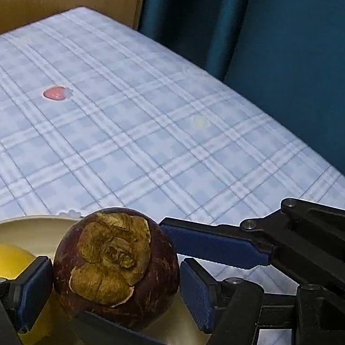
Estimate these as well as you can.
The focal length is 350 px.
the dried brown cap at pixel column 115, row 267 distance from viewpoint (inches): 5
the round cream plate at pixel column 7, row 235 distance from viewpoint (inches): 7
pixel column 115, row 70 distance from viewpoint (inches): 14
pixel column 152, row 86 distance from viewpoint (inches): 14
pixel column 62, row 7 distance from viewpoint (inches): 18
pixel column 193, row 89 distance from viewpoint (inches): 15
